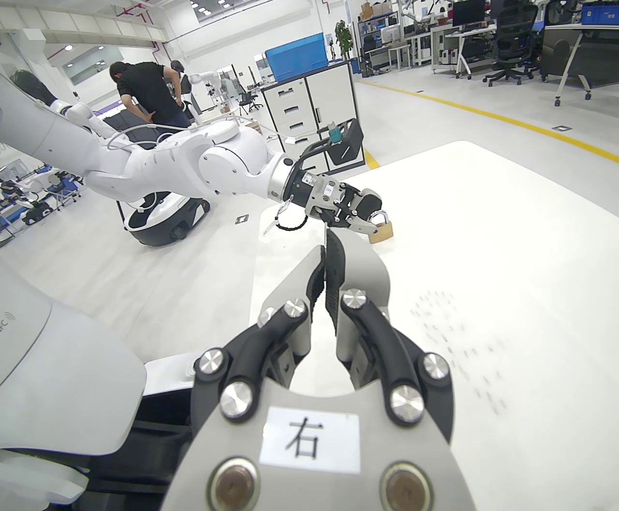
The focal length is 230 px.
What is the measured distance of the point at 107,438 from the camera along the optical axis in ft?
0.97

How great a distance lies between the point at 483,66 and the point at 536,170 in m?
4.48

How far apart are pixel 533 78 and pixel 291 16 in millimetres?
5198

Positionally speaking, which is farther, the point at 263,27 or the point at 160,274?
the point at 263,27

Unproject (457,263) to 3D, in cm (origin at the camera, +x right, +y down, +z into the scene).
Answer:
(20.9, 3.0, 33.3)

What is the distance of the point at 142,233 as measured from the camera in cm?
234.1

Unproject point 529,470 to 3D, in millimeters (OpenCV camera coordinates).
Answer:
(175, 186, 161)

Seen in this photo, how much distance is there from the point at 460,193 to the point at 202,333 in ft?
5.29

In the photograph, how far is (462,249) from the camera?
1.146 ft

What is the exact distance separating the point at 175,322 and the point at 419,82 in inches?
231.48

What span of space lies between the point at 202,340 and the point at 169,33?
753.0 centimetres

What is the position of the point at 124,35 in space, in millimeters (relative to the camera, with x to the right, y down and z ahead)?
(-4334, -4721, 4671)

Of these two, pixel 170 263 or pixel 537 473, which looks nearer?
pixel 537 473

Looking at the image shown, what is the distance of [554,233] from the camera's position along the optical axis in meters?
0.32

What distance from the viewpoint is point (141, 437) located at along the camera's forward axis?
0.57 m

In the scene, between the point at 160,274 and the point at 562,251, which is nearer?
the point at 562,251

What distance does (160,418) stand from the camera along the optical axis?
66.2 cm

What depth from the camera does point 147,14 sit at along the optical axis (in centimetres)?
493.9

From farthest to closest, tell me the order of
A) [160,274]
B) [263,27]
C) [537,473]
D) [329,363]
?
[263,27], [160,274], [329,363], [537,473]

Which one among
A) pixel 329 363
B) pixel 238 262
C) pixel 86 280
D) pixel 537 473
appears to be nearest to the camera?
pixel 537 473

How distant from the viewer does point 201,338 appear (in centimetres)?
145.8

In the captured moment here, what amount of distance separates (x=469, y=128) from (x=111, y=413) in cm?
333.5

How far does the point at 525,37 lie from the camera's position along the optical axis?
10.012ft
